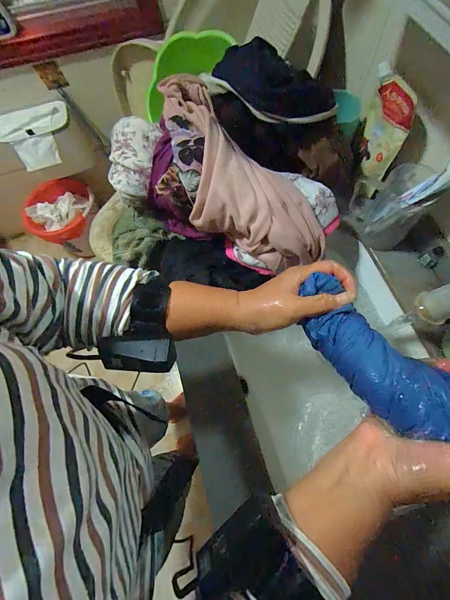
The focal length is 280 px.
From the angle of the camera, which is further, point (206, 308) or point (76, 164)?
point (76, 164)

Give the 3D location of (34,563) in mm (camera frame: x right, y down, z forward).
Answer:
(-91, 126, 157)

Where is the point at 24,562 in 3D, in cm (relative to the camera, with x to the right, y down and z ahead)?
(-9.5, 12.4, 15.5)

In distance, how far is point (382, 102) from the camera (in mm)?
391

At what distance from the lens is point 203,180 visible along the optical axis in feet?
1.12

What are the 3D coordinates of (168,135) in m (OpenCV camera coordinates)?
(-0.072, -0.220, 0.353)

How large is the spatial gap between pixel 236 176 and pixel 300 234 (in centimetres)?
12.0

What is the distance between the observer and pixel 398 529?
0.39 metres

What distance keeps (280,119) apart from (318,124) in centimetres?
5.6

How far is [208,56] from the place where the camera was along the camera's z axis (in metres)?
0.65

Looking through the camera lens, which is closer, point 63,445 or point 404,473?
point 63,445

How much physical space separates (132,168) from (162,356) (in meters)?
0.27

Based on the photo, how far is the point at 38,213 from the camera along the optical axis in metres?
1.32

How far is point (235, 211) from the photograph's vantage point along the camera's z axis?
35.6 centimetres

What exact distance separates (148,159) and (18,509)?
1.243 ft

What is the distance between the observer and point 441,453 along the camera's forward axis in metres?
0.21

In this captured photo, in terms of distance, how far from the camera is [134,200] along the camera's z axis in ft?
1.40

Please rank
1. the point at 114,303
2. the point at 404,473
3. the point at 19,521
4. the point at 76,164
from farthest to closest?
1. the point at 76,164
2. the point at 114,303
3. the point at 404,473
4. the point at 19,521

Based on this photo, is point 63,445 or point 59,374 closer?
point 63,445

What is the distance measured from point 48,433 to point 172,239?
324mm

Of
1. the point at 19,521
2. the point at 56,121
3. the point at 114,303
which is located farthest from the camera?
the point at 56,121

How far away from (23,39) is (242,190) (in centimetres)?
101.8

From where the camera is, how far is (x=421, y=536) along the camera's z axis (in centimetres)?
37.0
